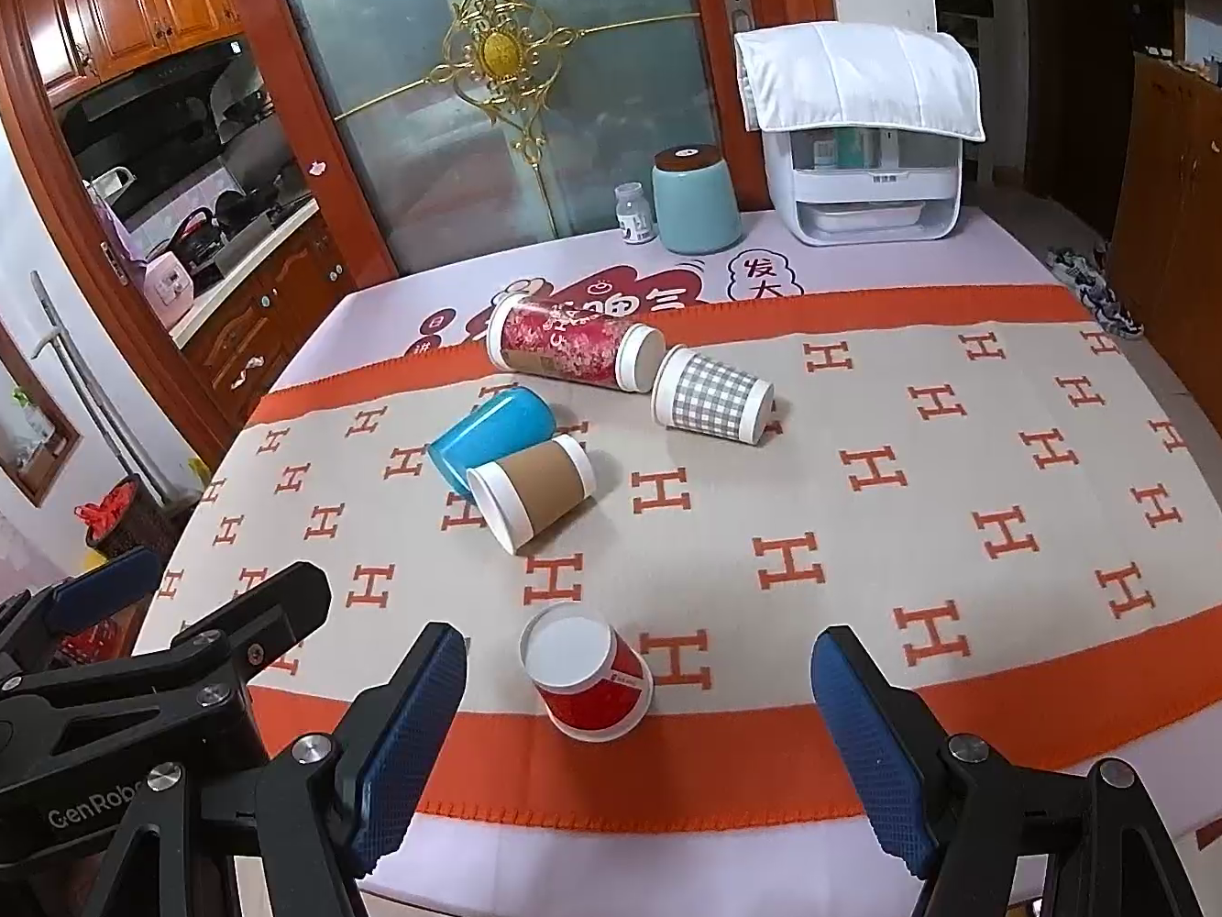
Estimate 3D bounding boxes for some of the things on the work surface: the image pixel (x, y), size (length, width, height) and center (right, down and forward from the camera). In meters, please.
1. red paper cup: [591, 685]; [0.061, 0.057, 0.075]; [-0.010, 0.127, 0.308] m
2. brown paper cup: [521, 494]; [0.088, 0.056, 0.071]; [-0.055, 0.026, 0.424] m
3. checkered paper cup: [693, 392]; [0.086, 0.047, 0.066]; [0.083, -0.040, 0.446] m

